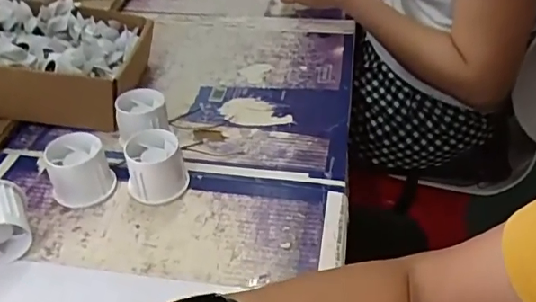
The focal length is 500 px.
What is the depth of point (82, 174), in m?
0.45
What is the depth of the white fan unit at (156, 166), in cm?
48.0
